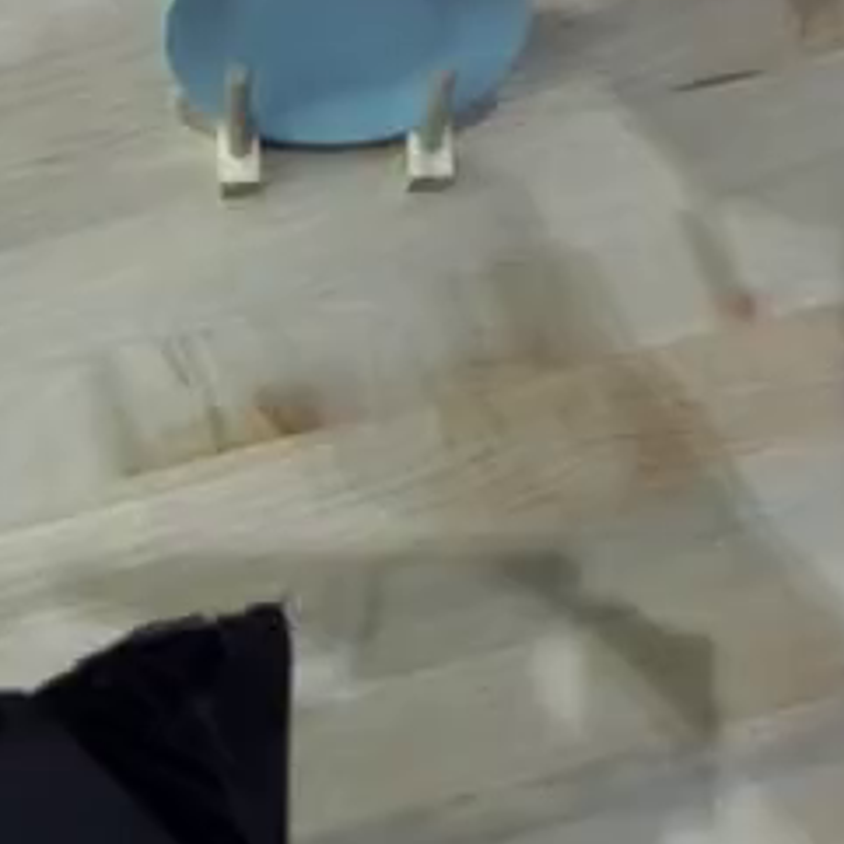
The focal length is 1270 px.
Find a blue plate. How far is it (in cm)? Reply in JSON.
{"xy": [351, 5], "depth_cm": 39.0}
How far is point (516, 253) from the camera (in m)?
0.46
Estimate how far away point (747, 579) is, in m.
0.46
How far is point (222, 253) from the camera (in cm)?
46.0
